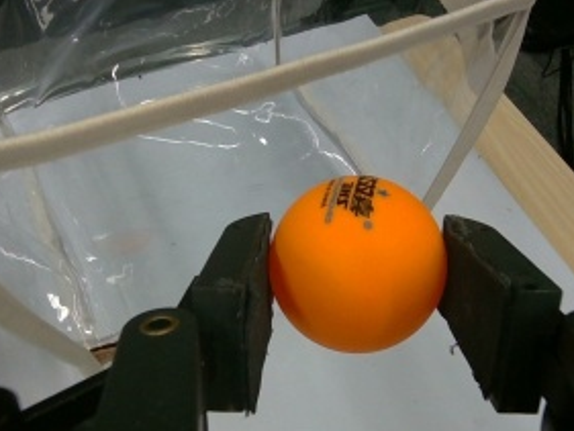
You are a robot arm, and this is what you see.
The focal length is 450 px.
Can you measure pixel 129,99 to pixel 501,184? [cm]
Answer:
33.1
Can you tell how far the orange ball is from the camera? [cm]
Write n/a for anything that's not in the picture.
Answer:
7.2
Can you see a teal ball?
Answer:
No.
